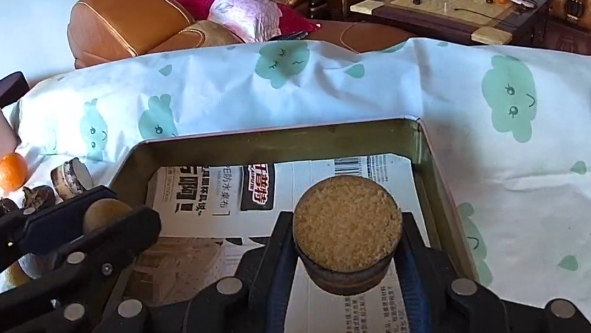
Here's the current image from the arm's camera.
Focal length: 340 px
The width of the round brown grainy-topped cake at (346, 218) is 33 millimetres.
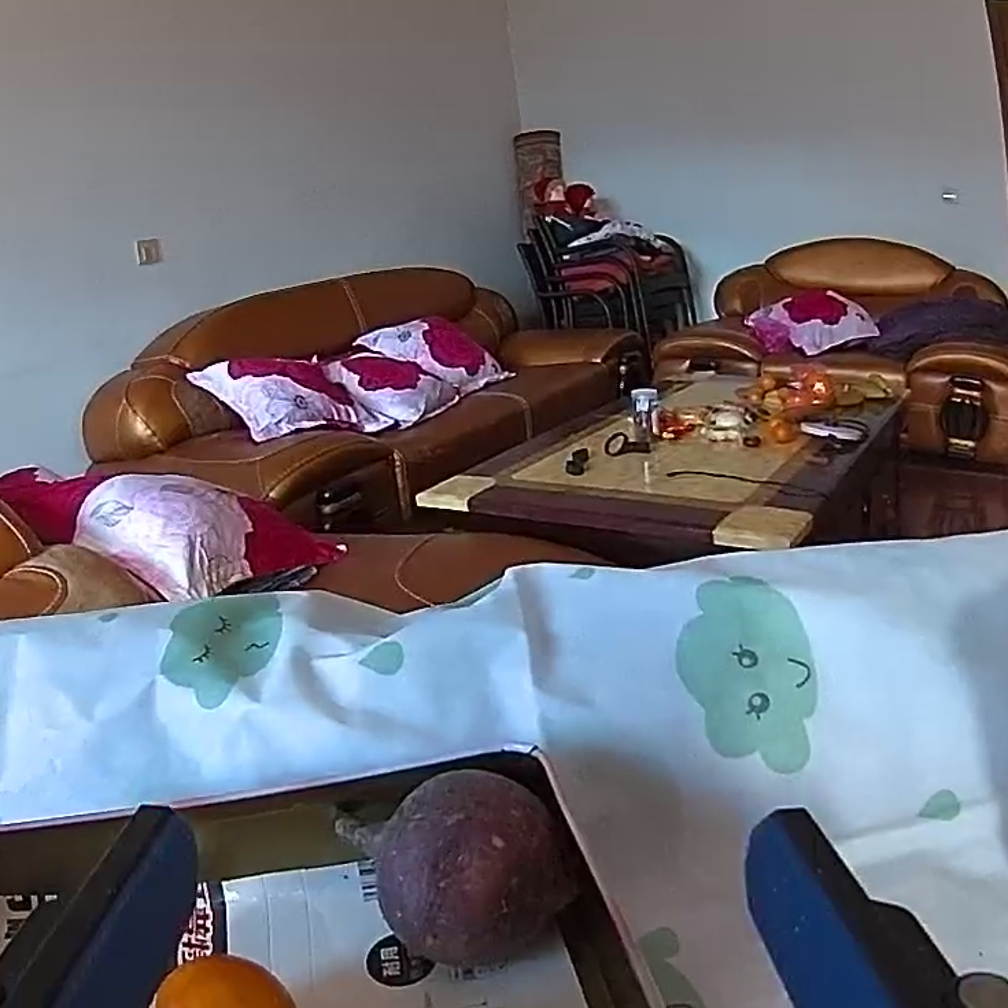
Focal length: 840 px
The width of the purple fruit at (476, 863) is 48 millimetres.
